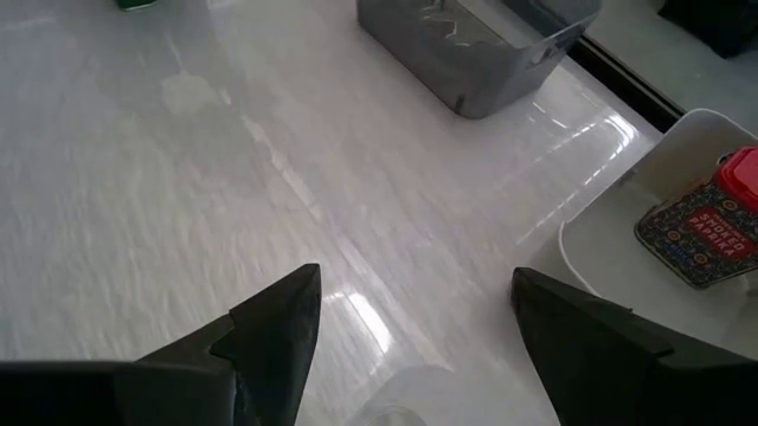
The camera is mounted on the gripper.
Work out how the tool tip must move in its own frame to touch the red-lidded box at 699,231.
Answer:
Right: 20.9 centimetres, down: 4.8 centimetres and forward: 14.7 centimetres
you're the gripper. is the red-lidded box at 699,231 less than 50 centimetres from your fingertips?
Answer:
Yes
